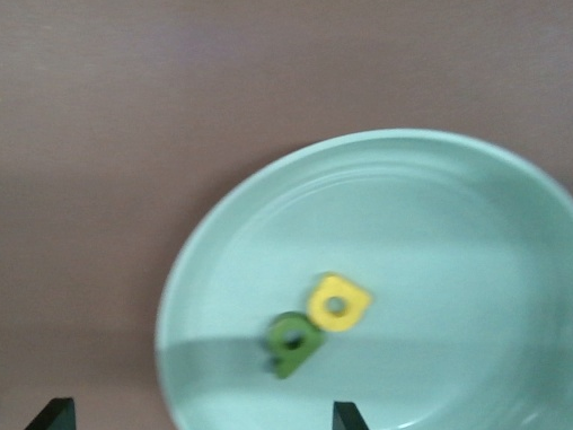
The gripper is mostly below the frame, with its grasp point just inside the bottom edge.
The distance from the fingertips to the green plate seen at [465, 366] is 137 mm.
